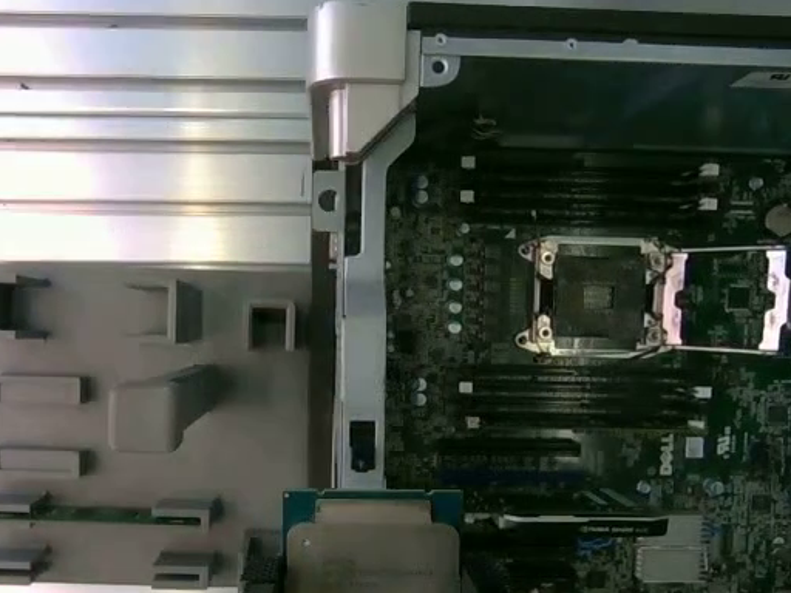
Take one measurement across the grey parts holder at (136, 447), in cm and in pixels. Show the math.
Physical size ≈ 20.7 cm
Opposite edges: (133, 582), (137, 265)
Size in the image = √((137 − 133)² + (582 − 265)²) = 317 px
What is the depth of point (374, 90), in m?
0.23
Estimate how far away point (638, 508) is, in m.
0.33
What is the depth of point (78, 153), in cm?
39.2
